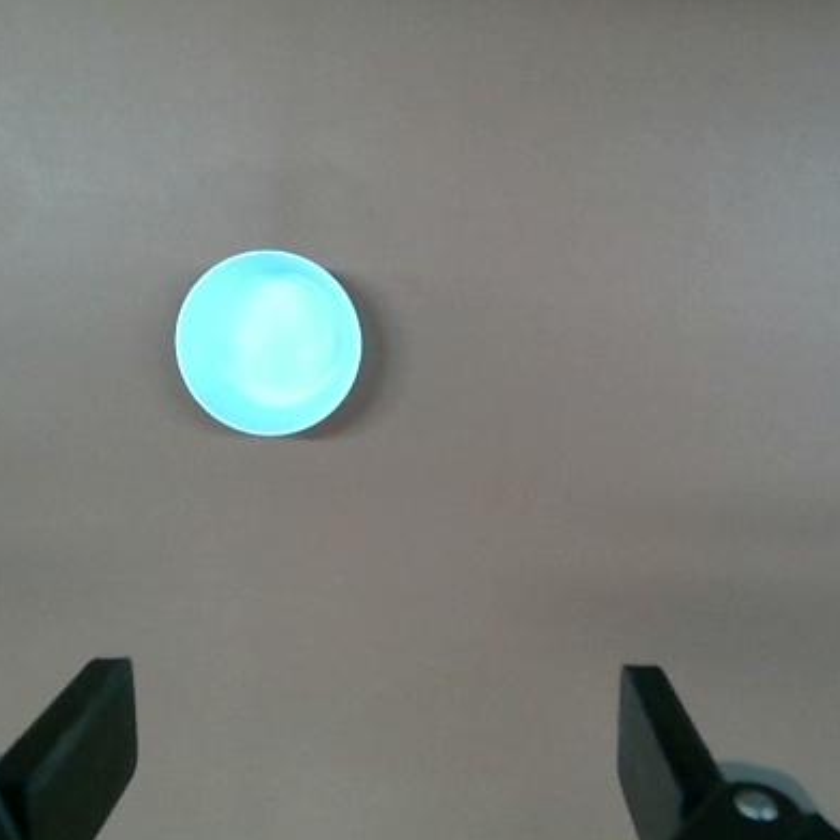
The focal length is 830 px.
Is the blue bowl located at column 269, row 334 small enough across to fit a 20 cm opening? Yes.
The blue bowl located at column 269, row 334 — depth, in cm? 57.2 cm.
